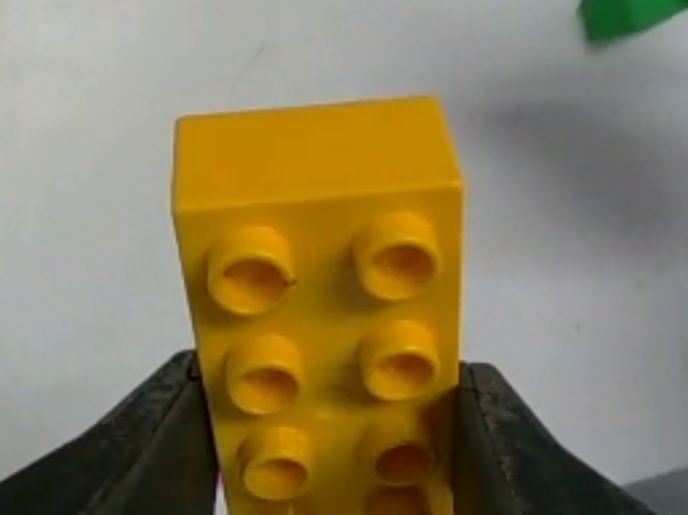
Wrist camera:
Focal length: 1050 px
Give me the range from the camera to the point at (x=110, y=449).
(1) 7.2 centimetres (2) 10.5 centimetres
(2) 10.5 centimetres

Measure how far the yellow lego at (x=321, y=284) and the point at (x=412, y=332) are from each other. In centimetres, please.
1.3 centimetres

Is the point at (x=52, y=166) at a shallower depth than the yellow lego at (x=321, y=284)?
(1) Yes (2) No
(2) No

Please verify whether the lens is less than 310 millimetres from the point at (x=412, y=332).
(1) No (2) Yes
(2) Yes

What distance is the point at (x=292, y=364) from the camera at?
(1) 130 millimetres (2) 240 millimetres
(1) 130 millimetres

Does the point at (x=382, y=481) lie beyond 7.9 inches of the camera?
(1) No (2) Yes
(1) No

